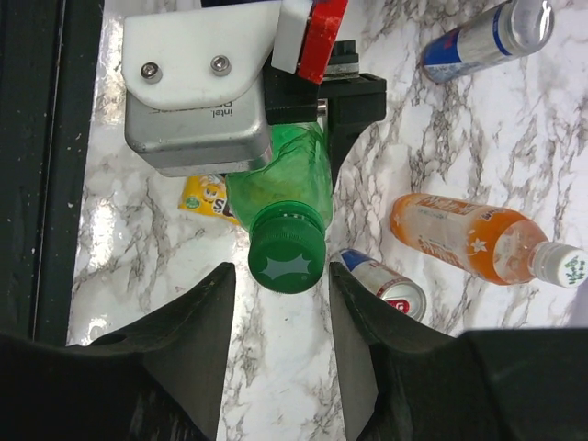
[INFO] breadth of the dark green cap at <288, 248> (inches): 1.1
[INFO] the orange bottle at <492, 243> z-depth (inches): 11.5
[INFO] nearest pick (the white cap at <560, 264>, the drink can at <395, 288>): white cap
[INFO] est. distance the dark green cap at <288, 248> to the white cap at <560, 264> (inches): 8.7
